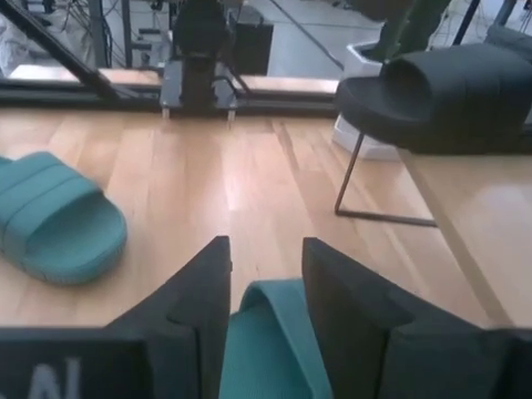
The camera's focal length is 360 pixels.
Query: tool tip to the teal slide seen at [265, 344], distance please
A) 8 centimetres B) 18 centimetres
Result: B
